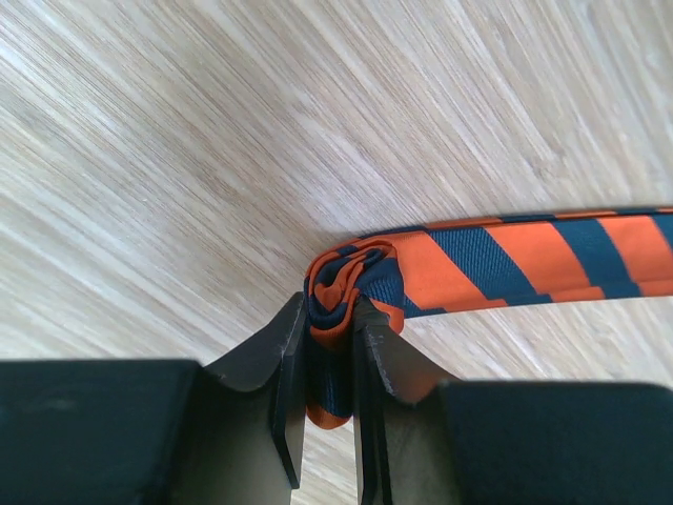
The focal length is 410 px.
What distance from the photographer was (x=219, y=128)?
13.8 centimetres

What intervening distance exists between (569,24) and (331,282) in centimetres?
13.6

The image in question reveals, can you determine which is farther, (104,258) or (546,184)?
(546,184)

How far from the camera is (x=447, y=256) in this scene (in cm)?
17.0

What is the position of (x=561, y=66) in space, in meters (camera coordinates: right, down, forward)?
(0.089, -0.074, 0.163)

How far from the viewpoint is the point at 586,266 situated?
189 mm

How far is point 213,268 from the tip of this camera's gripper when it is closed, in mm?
45

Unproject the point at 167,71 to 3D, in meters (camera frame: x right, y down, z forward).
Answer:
(-0.054, -0.057, 0.129)

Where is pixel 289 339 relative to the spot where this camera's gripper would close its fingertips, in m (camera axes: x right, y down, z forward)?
(-0.009, 0.002, -0.053)

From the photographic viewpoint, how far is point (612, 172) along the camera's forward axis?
186mm

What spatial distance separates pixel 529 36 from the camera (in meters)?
0.155

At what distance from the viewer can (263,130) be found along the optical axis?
14.2 cm

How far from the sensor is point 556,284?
0.190 metres

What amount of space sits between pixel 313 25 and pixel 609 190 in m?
0.152

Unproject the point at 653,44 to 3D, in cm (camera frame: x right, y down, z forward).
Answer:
(13.2, -8.6, 17.0)

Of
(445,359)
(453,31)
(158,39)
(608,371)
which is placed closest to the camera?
(158,39)

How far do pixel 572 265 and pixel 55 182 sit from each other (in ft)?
0.682

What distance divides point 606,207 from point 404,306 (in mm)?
109

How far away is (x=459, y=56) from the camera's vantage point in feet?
0.495

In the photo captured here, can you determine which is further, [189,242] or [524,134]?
[524,134]

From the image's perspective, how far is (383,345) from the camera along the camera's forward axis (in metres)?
0.094

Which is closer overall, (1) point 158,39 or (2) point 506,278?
(1) point 158,39

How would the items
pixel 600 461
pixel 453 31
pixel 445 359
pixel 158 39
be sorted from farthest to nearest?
pixel 445 359 > pixel 453 31 > pixel 158 39 > pixel 600 461

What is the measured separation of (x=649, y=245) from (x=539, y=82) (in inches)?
3.88

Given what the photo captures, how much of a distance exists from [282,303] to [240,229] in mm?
35

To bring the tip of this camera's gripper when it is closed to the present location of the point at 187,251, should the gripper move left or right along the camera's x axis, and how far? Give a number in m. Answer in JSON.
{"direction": "left", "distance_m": 0.051}

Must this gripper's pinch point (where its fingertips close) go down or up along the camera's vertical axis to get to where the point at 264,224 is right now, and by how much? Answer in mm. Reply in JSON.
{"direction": "up", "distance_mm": 28}
